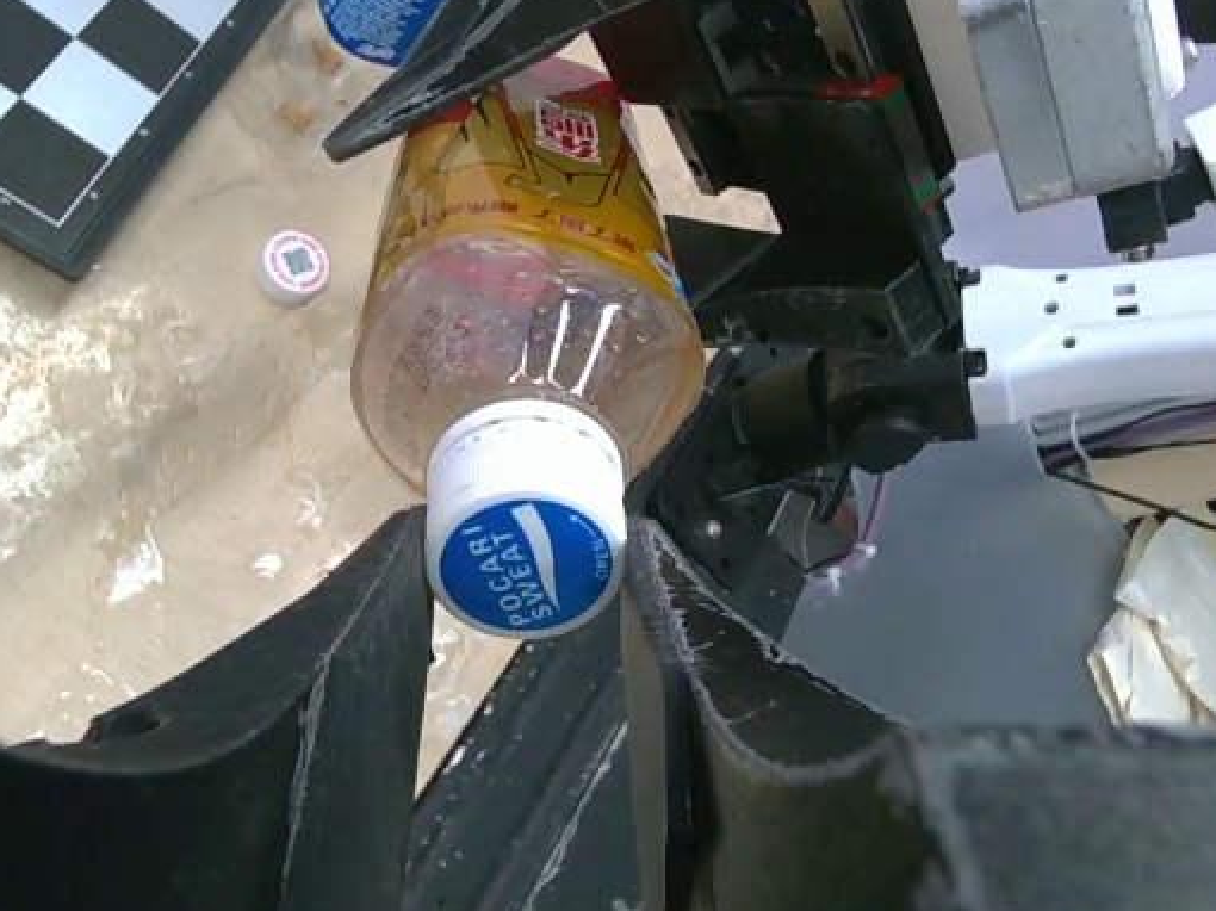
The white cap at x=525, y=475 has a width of 28 millimetres.
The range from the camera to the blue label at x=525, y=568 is 133 millimetres.
